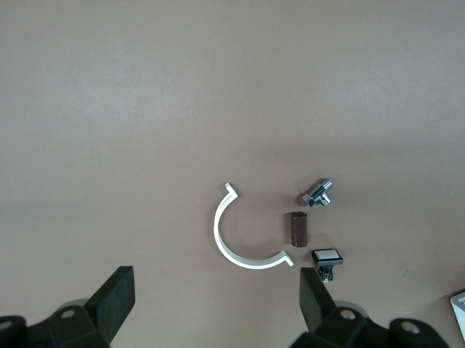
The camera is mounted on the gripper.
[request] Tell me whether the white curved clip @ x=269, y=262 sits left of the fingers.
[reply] nope
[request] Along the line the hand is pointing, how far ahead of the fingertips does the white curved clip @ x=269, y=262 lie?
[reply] 36.4 cm.
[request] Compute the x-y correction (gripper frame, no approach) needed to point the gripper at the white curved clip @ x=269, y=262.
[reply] 7.5 cm to the right, then 13.5 cm down.
